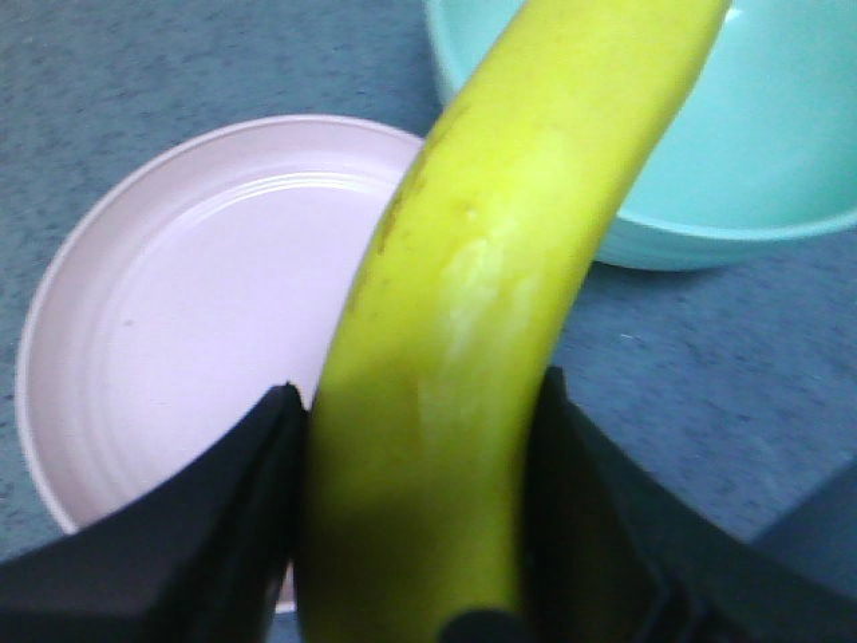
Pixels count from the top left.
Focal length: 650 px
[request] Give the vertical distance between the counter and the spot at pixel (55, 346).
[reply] About 1.8cm
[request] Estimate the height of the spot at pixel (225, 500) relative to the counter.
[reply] About 18.0cm
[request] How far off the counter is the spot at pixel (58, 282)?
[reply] About 2.5cm
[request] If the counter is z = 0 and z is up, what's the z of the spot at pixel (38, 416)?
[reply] About 2.2cm
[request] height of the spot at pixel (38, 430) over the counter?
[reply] About 2.3cm
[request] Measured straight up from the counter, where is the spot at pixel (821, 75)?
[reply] About 5.0cm
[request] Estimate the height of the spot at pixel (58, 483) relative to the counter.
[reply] About 2.3cm
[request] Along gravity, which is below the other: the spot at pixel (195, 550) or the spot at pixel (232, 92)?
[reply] The spot at pixel (232, 92)
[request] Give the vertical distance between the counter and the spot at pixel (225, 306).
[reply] About 0.0cm
